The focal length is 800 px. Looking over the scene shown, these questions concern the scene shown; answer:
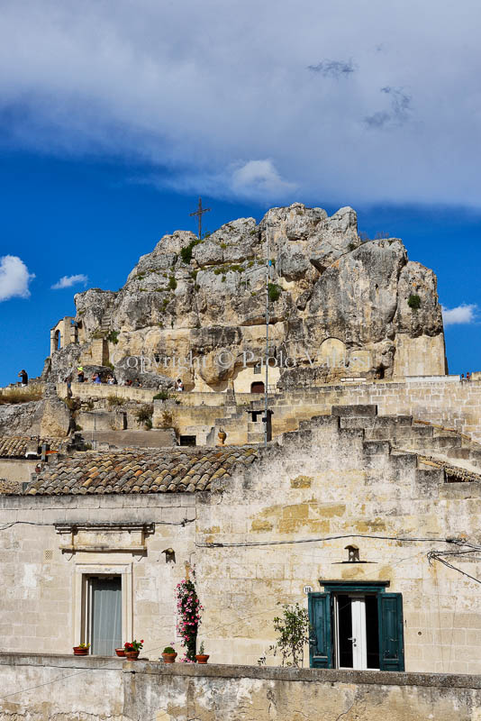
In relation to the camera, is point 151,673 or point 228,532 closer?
point 151,673

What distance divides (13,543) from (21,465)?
838 cm

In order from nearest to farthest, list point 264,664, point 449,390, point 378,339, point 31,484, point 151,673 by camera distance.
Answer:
1. point 151,673
2. point 264,664
3. point 31,484
4. point 449,390
5. point 378,339

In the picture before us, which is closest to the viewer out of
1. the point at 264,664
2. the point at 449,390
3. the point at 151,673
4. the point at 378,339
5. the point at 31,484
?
the point at 151,673

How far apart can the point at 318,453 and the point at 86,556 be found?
14.9 ft

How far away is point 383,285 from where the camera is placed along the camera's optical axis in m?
53.9

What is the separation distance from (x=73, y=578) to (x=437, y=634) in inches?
246

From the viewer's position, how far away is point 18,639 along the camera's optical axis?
14.1 metres

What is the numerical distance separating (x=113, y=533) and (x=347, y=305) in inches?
1654

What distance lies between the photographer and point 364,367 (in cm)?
5247

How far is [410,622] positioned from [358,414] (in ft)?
21.9

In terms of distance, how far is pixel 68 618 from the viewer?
13906 mm

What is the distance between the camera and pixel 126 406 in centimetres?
4256

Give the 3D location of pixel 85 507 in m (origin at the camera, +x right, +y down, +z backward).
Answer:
(-2.75, 2.61, -14.15)

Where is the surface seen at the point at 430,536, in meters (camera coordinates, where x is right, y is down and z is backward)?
(2.88, 2.68, -12.12)

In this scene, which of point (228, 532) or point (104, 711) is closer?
point (104, 711)

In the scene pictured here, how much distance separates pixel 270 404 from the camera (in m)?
24.6

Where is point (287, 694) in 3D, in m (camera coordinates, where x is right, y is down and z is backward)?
(0.60, 4.21, -10.06)

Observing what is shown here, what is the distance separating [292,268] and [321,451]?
48.6 meters

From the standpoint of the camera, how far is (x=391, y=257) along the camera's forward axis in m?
54.3

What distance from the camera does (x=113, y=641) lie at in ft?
45.4

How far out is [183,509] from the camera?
13.6m

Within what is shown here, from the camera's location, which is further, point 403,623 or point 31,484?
point 31,484
